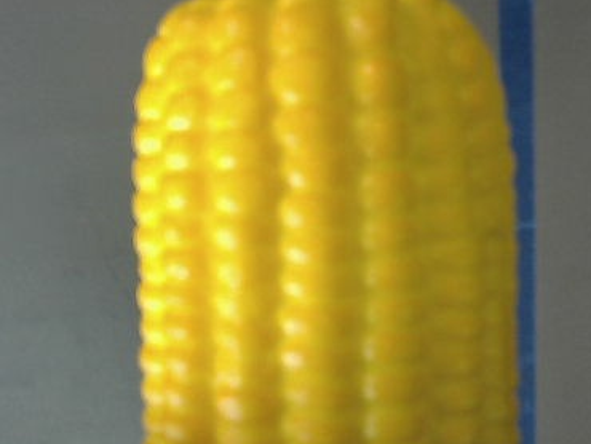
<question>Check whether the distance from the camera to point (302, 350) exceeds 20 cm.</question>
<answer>Nope.</answer>
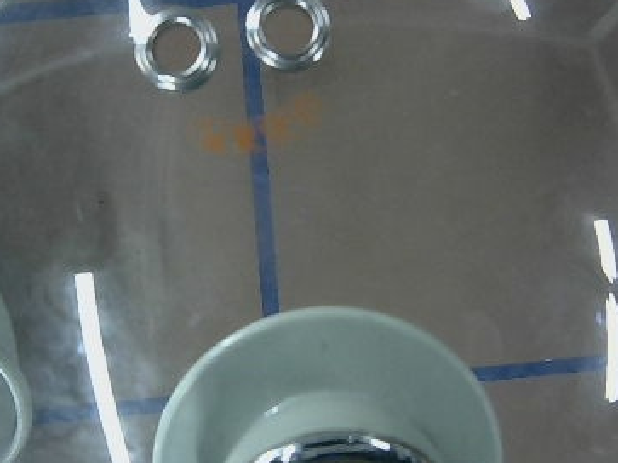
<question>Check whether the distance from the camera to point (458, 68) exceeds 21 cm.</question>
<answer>Yep.</answer>
